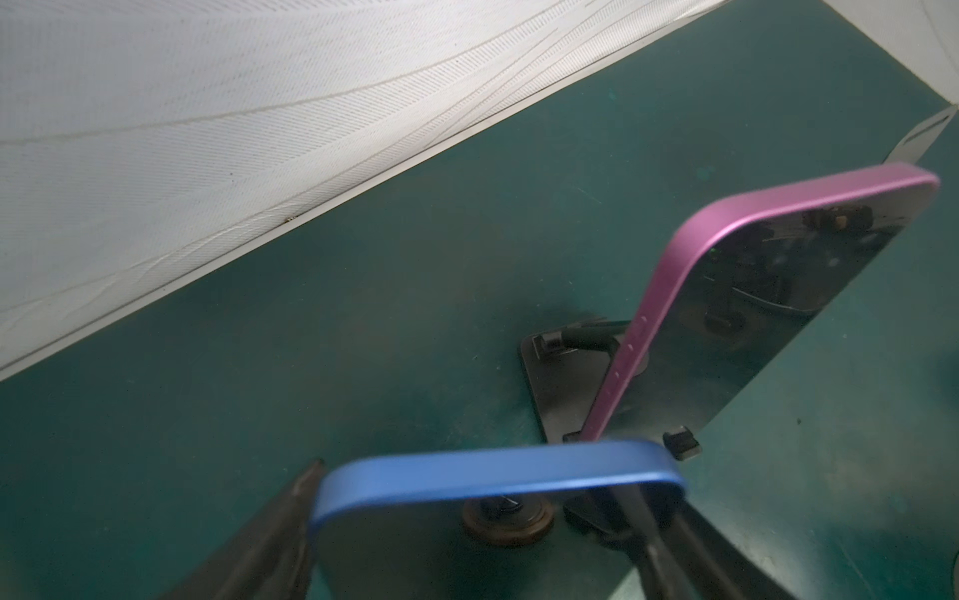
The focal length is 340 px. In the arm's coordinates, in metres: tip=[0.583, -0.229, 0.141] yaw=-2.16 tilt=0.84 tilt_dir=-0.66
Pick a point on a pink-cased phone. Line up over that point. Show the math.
Pink-cased phone: pixel (774, 246)
Going straight down, the gripper lands at: (456, 455)
Offset right in the picture ≈ 0.068 m
Offset up in the picture ≈ 0.050 m
Picture right, in the arm's axes = (cos(yaw), sin(yaw)) = (cos(-2.16), sin(-2.16)) = (-0.556, -0.831)
Picture up, in the arm's axes = (-sin(yaw), cos(yaw)) = (0.831, -0.556)
Move = offset right × picture right + offset up × picture up = 0.068 × (-0.556, -0.831) + 0.050 × (0.831, -0.556) = (0.004, -0.084) m
Goal = tip + move = (0.583, -0.229) + (0.004, -0.084) = (0.587, -0.313) m
Length of the move = √(0.004² + (-0.084)²) = 0.084 m
Lined up to begin with (within 0.02 m)? 0.084 ≥ 0.02, so no
